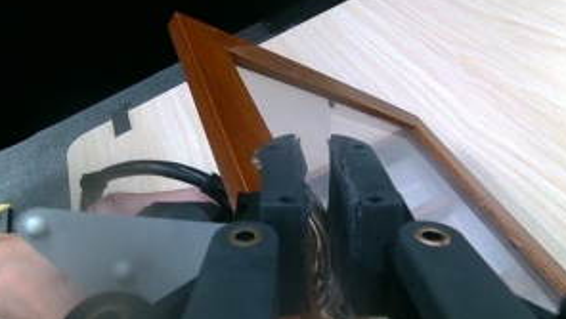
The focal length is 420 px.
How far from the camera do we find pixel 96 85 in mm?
879

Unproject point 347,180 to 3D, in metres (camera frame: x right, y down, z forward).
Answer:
(0.013, 0.004, 0.088)

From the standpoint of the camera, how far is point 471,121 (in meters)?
0.36

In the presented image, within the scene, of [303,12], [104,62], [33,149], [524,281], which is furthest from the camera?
[33,149]

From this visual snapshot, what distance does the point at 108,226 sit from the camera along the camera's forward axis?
0.403 ft

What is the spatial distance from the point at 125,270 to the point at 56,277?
0.307 ft

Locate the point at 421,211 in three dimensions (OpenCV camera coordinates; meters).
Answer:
(0.088, 0.033, 0.267)

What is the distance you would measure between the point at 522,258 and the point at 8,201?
5.711ft

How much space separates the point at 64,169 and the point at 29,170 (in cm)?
17.3

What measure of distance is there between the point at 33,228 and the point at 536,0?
50.1 centimetres

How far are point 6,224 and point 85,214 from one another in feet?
5.31

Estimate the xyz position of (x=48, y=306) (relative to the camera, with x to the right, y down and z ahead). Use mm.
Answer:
(-107, 67, 190)

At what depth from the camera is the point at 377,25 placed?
0.48 metres

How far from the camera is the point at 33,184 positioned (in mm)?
1553

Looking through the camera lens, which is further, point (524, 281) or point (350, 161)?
point (524, 281)

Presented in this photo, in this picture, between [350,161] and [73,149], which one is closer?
[350,161]

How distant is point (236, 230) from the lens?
75mm

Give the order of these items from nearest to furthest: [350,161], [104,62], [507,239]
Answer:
[350,161] → [507,239] → [104,62]

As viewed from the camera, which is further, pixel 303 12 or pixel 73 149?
pixel 303 12

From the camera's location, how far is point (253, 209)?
90mm

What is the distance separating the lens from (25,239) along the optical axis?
0.11m

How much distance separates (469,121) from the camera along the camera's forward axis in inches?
14.38

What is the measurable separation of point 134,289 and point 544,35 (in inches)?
17.21
